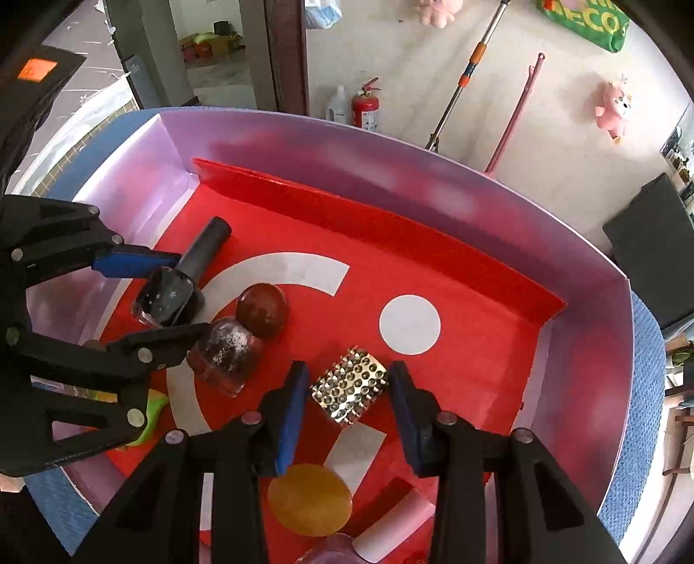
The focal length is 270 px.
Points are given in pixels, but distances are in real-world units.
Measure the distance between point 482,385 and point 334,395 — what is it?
80mm

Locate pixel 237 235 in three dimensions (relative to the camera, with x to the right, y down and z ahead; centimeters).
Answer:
(-7.1, -4.2, 15.8)

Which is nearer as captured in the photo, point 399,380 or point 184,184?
point 399,380

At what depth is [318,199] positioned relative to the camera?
0.455ft

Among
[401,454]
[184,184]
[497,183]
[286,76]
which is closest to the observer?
[497,183]

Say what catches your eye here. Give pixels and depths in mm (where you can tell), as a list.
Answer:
- orange disc (310,499): 91 mm
- pink tube (395,529)
- gold studded block (349,388): 107 mm

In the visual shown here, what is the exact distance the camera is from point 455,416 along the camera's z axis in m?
0.071

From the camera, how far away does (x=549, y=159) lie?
2.666ft

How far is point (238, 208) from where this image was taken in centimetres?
16.6

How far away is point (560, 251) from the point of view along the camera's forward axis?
3.83 inches

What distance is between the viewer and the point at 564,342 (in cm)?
12.0

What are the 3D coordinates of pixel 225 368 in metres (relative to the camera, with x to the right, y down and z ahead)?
(-0.054, 0.030, 0.108)

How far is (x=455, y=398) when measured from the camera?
123mm

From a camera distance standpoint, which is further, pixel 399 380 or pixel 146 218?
pixel 146 218

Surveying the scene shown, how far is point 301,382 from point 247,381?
43mm

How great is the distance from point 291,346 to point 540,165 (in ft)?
4.405

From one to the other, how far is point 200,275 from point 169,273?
2.0cm

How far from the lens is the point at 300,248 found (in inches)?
6.06
